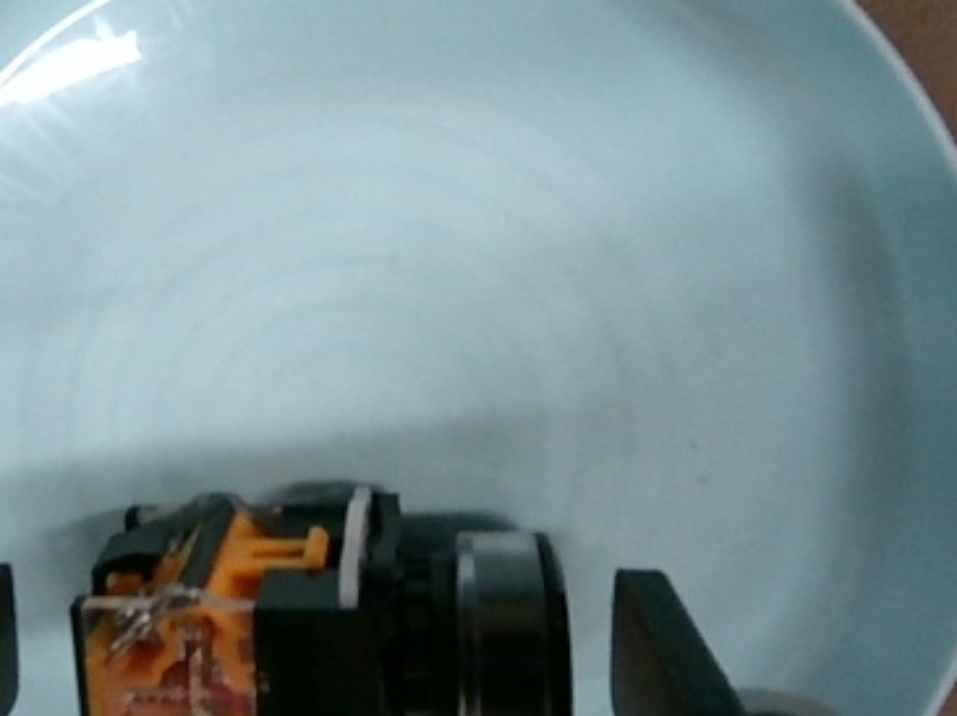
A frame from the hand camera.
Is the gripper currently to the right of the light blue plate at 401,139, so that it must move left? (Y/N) N
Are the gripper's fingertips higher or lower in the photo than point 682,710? higher
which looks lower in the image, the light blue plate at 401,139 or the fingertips the fingertips
